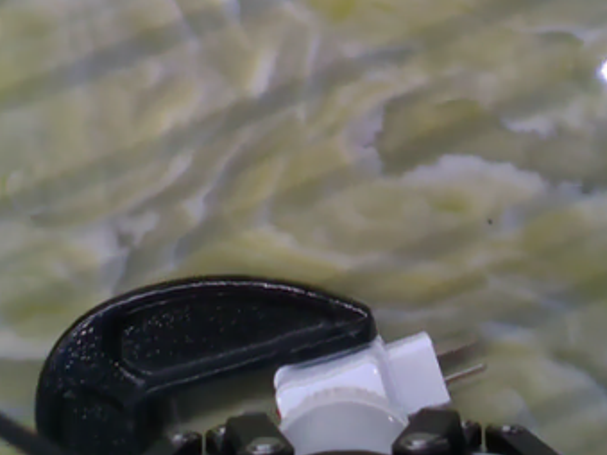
How far back from the lens is the spot at x=444, y=20?
0.319 m

Need depth of the spot at x=54, y=421 from the camera.
0.322 m

Is the spot at x=539, y=81 less than 0.52 m out from the lens? Answer yes or no.
yes

Tell me the distance from the viewpoint to the spot at x=160, y=405.
0.328 m

what depth is the spot at x=56, y=373 at
0.318 m

